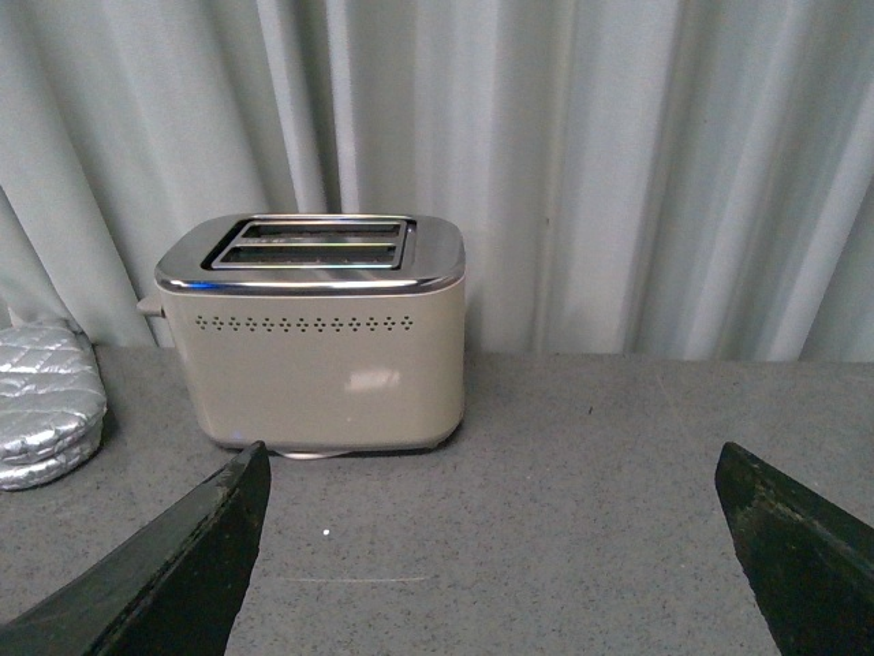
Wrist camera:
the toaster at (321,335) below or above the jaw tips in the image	above
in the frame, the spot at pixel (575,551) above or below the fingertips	below
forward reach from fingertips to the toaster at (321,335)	29 centimeters
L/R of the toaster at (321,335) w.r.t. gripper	left
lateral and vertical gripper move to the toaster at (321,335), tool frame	10 centimeters left; 14 centimeters down
